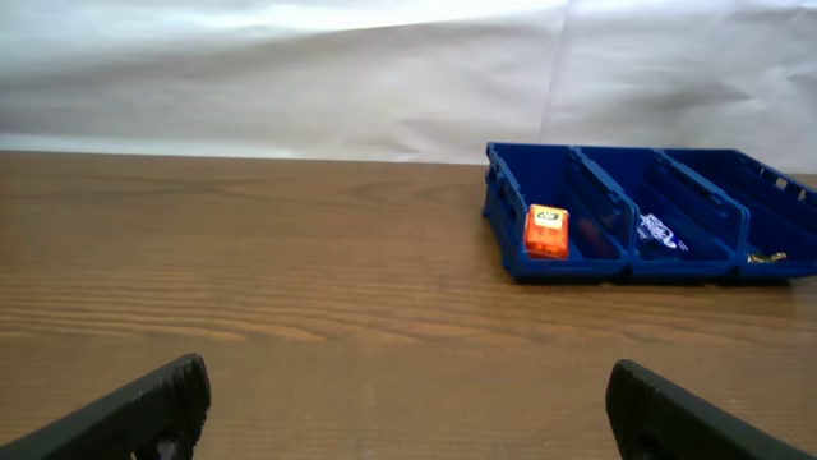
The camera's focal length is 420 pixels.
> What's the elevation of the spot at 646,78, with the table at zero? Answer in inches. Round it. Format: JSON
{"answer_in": 5}
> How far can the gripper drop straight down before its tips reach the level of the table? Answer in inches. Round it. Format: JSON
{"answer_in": 7}
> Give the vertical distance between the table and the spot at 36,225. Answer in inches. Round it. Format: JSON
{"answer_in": 0}
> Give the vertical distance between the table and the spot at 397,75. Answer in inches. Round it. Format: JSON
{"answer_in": 5}
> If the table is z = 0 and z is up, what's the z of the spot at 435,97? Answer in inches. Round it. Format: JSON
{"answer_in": 4}
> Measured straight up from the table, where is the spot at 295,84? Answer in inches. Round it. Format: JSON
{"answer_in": 4}
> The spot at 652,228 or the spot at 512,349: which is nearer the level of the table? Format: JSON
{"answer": "spot at 512,349"}
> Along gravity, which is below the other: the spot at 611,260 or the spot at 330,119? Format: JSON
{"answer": "spot at 611,260"}
